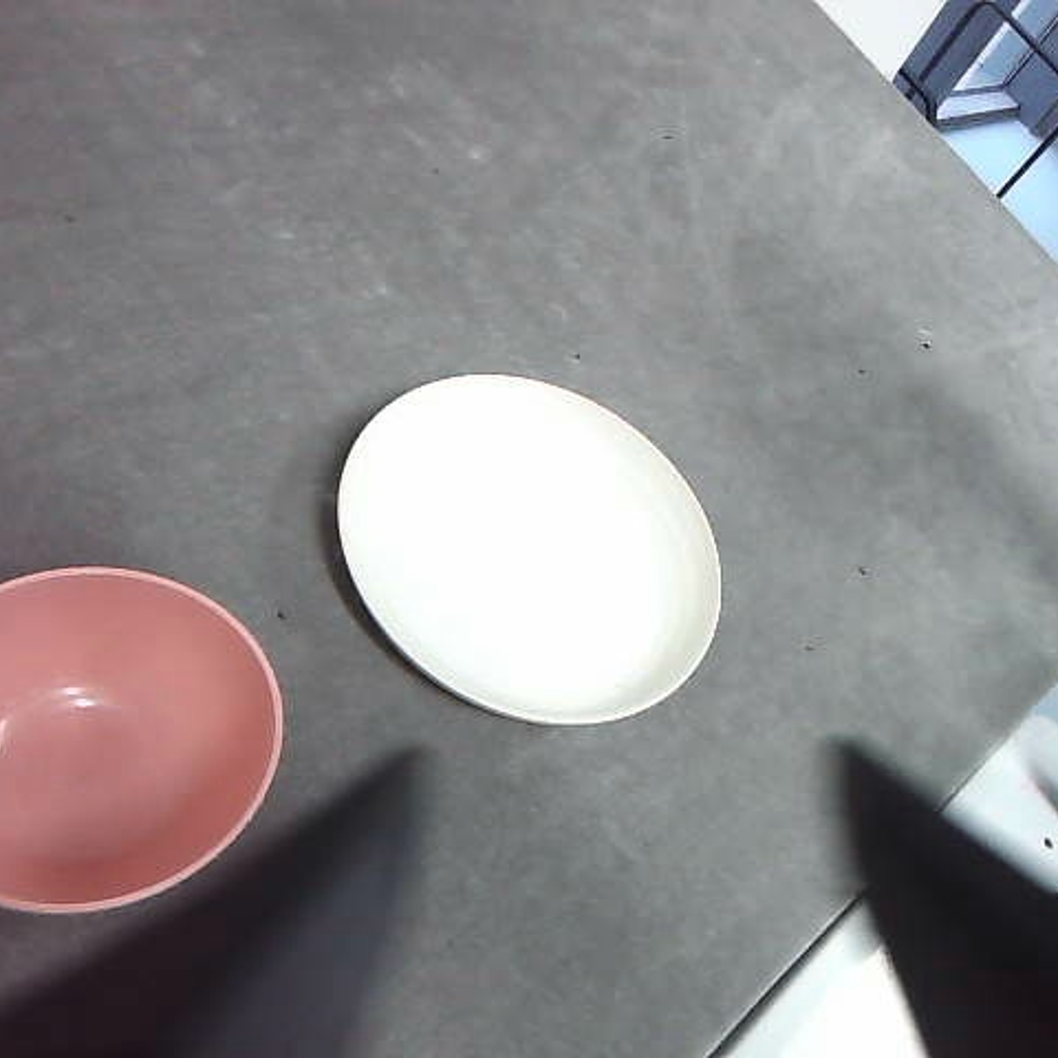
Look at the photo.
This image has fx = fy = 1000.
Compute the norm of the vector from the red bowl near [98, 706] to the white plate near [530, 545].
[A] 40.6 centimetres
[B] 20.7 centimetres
[B]
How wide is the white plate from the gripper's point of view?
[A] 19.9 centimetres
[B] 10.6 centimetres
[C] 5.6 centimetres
[A]
